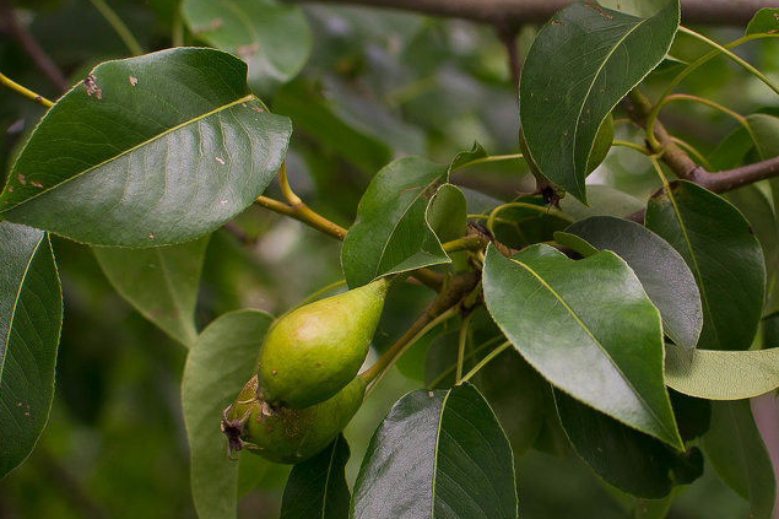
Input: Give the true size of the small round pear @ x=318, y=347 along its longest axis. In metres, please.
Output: 0.038
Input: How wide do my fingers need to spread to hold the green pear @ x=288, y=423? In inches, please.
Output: 0.8
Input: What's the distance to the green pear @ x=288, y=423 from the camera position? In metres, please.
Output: 0.266
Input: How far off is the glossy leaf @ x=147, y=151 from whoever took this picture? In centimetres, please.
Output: 26.8
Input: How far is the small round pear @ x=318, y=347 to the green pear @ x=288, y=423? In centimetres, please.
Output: 2.2
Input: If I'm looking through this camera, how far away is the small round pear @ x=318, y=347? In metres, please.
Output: 0.257
